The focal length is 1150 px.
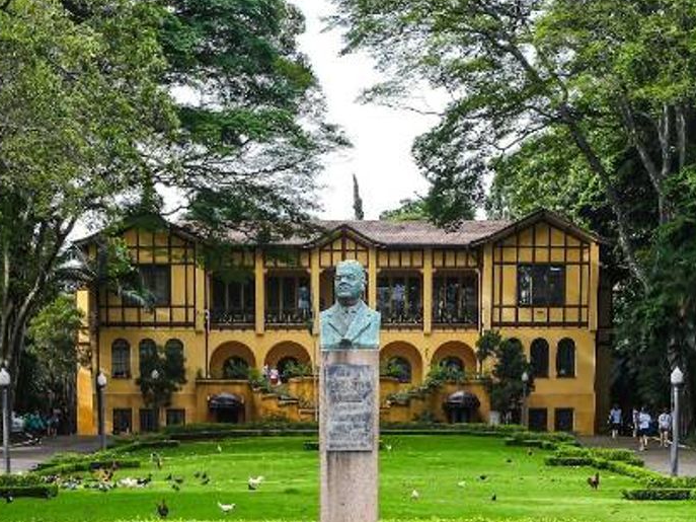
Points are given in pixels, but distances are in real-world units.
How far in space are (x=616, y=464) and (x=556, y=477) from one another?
2.76m

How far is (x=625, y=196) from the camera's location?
4409 centimetres

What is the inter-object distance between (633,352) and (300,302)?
14387 mm

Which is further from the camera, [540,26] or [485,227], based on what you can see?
[485,227]

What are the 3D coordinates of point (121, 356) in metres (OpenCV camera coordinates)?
(-9.24, 3.88, 46.76)

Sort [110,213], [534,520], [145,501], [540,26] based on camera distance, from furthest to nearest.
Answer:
[540,26] > [110,213] > [145,501] > [534,520]

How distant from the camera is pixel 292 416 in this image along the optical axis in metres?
44.5

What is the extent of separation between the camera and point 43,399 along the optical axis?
48080 mm

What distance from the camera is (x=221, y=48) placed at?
114 feet

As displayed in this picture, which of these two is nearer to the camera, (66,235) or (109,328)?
(66,235)

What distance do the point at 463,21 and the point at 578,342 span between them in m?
16.6

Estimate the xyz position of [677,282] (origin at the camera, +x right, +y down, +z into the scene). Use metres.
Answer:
(10.39, 0.67, 36.32)

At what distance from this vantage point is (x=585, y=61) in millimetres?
33961

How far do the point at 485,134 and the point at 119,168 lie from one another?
16.1 metres

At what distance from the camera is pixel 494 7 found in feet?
119

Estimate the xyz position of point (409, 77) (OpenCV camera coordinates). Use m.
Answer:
(1.99, -5.91, 37.10)

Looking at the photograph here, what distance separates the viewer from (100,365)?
46.4m

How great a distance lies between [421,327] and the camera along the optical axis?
1911 inches

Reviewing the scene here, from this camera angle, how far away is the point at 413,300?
4963 centimetres

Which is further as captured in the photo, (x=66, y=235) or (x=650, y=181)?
(x=650, y=181)

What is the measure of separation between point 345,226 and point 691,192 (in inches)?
616

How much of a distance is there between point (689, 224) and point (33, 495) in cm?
2414

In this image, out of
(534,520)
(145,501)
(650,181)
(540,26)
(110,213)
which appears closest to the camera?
(534,520)
